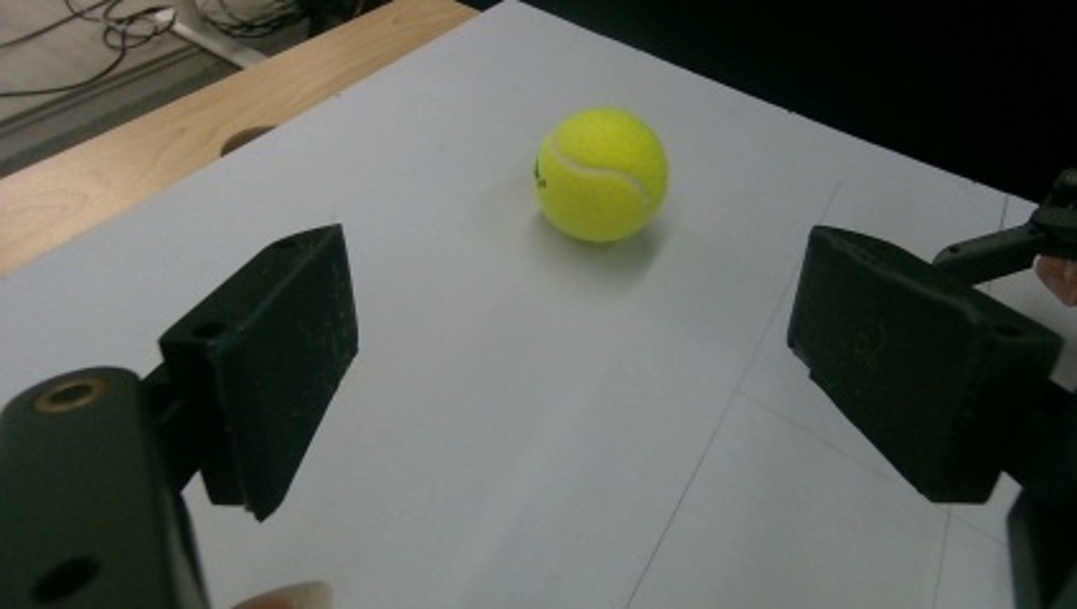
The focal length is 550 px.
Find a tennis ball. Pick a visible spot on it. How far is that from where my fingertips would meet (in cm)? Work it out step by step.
Where the fingertips would meet: pixel (562, 280), depth ~ 10.8 cm
Tennis ball: pixel (600, 163), depth ~ 24.7 cm
Forward = object depth - fingertip depth = 24.7 - 10.8 = 13.9 cm
Right of the fingertips ~ 2.4 cm
Down from the fingertips ~ -5.9 cm
Distance = sqrt(forward**2 + right**2 + down**2) = sqrt(13.9**2 + 2.4**2 + (-5.9)**2) = 15.3 cm
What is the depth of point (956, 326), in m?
0.068
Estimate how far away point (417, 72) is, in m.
0.383
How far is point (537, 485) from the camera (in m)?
0.209
